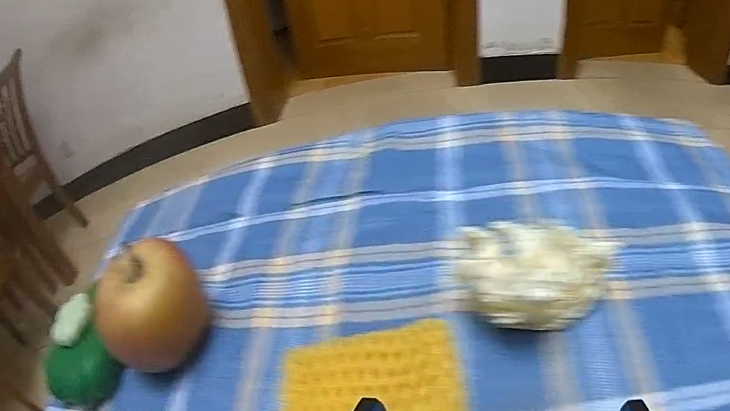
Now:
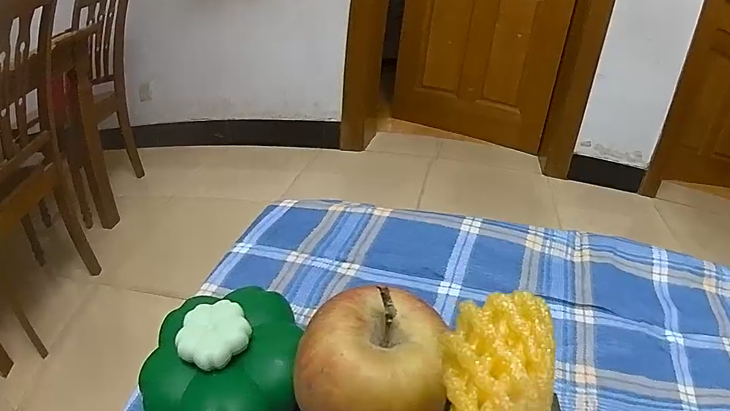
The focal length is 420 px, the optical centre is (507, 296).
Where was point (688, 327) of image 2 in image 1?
[468, 182]
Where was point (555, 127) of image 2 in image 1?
[456, 38]
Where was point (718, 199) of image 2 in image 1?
[644, 65]
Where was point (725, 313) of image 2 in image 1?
[523, 157]
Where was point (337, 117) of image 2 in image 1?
[245, 98]
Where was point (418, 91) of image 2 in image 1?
[318, 47]
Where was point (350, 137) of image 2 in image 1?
[261, 113]
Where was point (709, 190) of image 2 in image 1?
[635, 59]
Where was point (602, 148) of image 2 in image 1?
[509, 45]
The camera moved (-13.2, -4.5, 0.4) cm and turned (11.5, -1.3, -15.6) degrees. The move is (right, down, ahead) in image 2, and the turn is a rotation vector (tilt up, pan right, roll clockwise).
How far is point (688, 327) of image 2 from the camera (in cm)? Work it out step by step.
Same point in image 1: (468, 182)
Lens distortion: too large to triangulate
Estimated depth: about 27.5 cm
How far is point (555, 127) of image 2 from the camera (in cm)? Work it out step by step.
Same point in image 1: (456, 38)
Lens distortion: too large to triangulate
Estimated depth: about 169.9 cm
